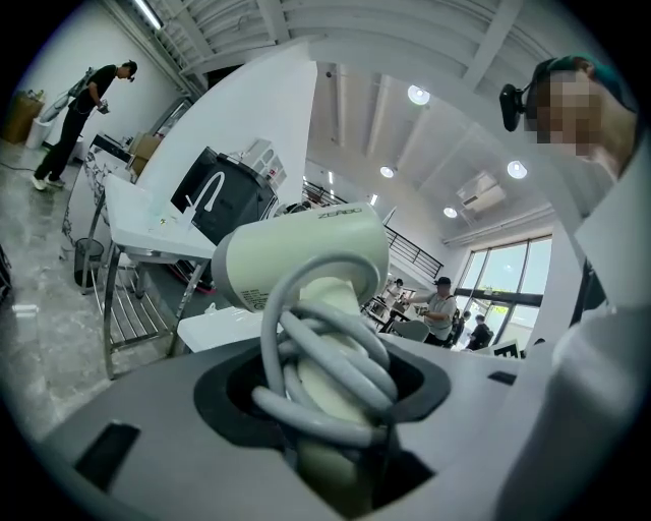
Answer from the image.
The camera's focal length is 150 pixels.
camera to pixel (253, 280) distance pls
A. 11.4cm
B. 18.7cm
A
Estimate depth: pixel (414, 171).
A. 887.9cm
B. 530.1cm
B
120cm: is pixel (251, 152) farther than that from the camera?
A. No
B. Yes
B
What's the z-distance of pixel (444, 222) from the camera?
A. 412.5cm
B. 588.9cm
B
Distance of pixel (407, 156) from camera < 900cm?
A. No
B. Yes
B
